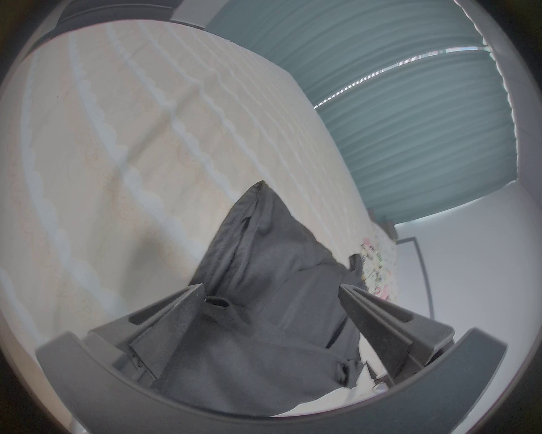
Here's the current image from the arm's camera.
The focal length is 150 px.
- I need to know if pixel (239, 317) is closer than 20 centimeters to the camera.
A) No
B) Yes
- B
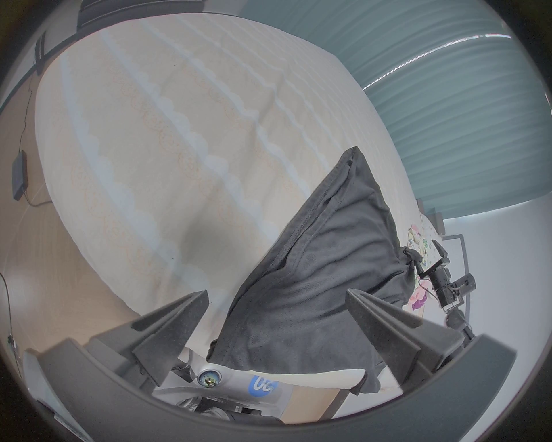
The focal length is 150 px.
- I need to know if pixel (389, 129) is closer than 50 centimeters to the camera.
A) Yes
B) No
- B
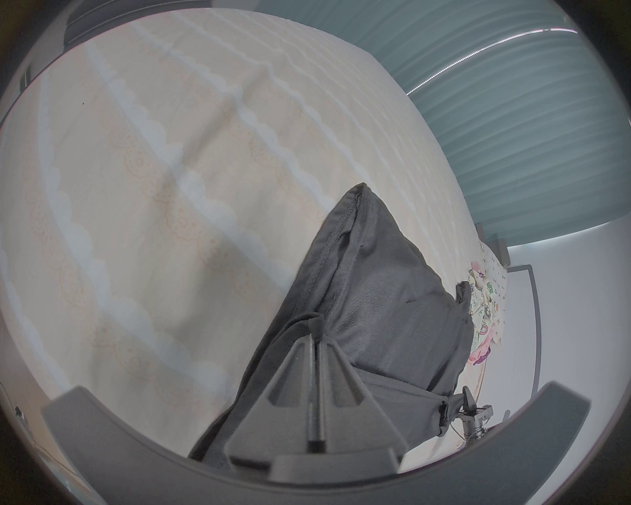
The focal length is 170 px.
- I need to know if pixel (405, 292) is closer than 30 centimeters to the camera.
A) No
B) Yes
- B
